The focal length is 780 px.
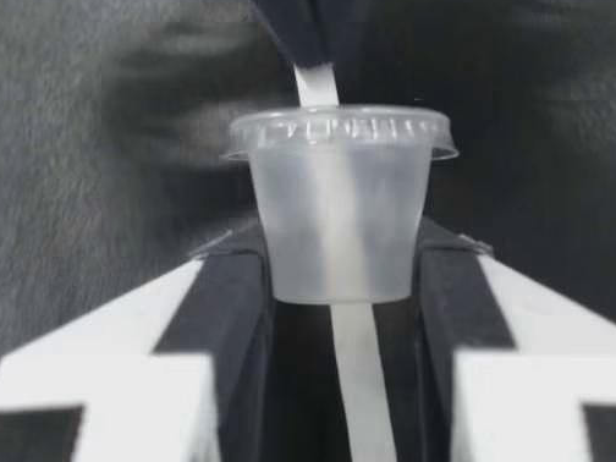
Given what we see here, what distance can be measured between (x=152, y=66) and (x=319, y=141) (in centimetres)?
9.1

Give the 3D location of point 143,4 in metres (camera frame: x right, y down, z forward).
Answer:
(-0.041, -0.056, 0.196)

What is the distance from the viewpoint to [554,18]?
0.171 meters

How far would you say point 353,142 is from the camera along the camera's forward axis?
0.112m

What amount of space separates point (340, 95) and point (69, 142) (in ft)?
0.216

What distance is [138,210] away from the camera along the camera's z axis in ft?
0.581

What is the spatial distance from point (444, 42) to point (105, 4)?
86 millimetres

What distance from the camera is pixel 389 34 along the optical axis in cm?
17.9

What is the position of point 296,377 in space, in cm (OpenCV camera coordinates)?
(-0.2, 3.0, 15.7)

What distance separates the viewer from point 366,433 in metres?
0.150

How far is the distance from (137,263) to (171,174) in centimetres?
2.2

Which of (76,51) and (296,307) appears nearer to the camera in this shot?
(296,307)

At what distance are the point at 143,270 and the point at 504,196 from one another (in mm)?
79

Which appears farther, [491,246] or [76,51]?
[76,51]

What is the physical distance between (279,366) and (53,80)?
0.306 ft

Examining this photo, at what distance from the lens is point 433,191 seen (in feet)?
0.538

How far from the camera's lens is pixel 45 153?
18.8 centimetres

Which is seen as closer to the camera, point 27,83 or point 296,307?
point 296,307

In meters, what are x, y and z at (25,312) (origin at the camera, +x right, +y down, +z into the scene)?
(-0.063, 0.018, 0.175)

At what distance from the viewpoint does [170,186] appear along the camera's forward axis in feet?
0.582

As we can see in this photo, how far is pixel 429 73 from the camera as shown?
173 millimetres
